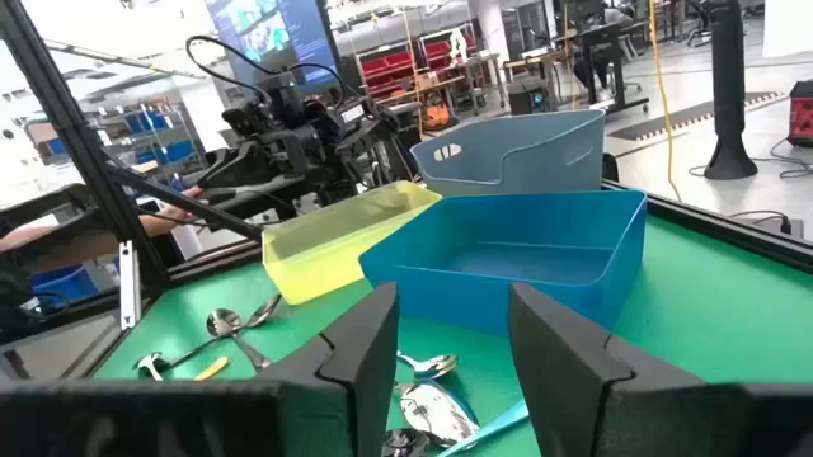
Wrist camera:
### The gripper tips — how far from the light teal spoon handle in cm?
22.3 centimetres

